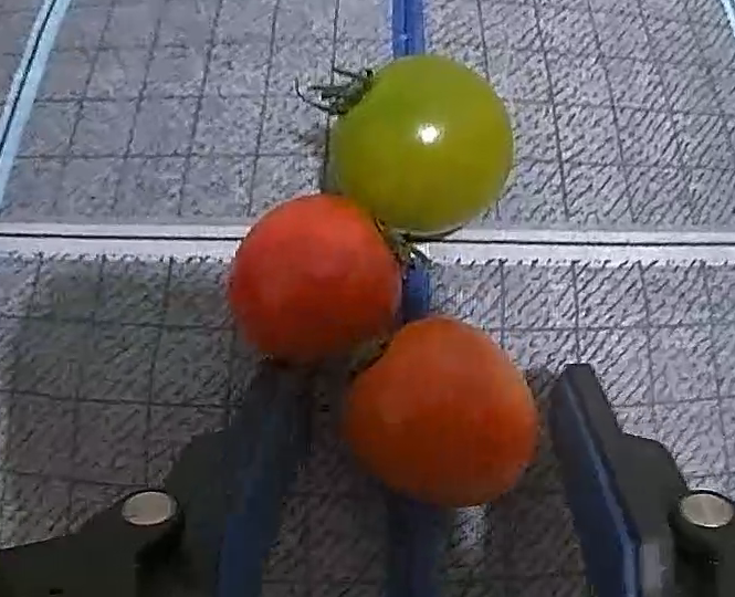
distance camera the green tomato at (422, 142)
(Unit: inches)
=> 4.7in, roughly.
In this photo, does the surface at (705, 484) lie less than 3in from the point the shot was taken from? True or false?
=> false
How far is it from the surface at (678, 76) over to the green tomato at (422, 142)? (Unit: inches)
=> Straight line: 3.6in.
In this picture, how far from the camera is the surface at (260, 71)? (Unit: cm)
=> Roughly 16.1cm from the viewpoint.
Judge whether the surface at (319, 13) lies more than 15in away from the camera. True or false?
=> false
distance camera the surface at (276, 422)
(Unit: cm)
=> Close to 10.4cm.
